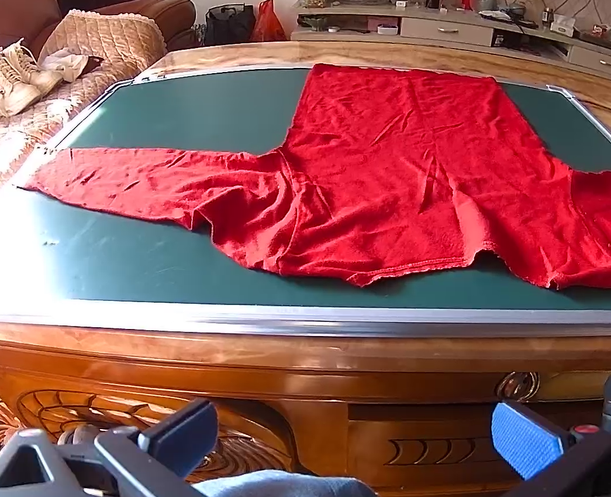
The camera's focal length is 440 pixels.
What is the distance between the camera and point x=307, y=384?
It's about 334 mm away.
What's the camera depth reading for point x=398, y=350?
That's 298 mm.
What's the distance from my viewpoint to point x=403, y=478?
483 mm.
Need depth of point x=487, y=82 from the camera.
Roughly 683 mm.
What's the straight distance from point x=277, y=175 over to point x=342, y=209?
Around 87 mm.
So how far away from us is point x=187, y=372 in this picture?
The depth is 342 mm.
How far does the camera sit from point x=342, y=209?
393 mm.
